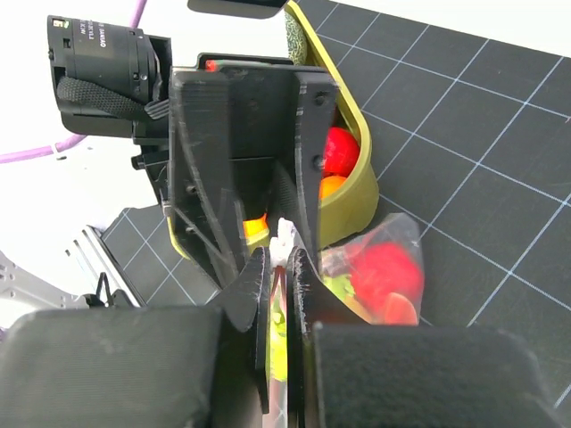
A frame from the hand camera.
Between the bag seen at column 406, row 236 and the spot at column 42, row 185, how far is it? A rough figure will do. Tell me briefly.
That's roughly 68cm.
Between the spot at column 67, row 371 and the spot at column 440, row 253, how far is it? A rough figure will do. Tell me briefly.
That's roughly 48cm.
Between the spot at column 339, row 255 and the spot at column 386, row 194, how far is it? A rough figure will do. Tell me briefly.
That's roughly 14cm.
